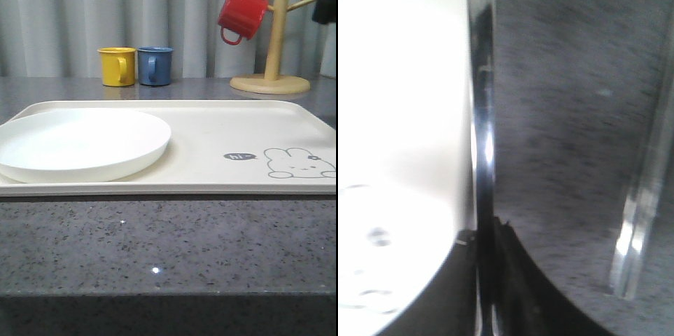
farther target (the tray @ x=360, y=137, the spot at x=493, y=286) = the tray @ x=360, y=137
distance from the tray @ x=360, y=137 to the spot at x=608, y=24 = 128 mm
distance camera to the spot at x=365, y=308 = 192 mm
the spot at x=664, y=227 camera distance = 191 mm
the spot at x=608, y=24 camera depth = 167 mm
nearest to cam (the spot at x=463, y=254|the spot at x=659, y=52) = the spot at x=463, y=254
